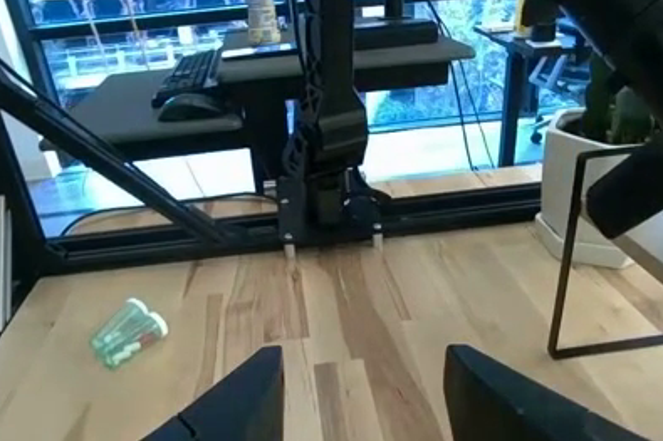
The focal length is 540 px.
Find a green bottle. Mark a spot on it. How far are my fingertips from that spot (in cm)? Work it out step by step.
Where the fingertips would meet: at (373, 364), depth ≈ 10.9 cm
Green bottle: at (131, 334), depth ≈ 51.7 cm
Ahead = object depth - fingertip depth = 51.7 - 10.9 = 40.8 cm
Right of the fingertips ≈ -19.1 cm
Down from the fingertips ≈ 4.1 cm
Total distance = √(ahead² + right² + down²) = √(40.8² + (-19.1)² + 4.1²) = 45.2 cm
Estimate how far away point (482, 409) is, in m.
0.087
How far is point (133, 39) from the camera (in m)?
3.467
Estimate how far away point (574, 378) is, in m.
0.439
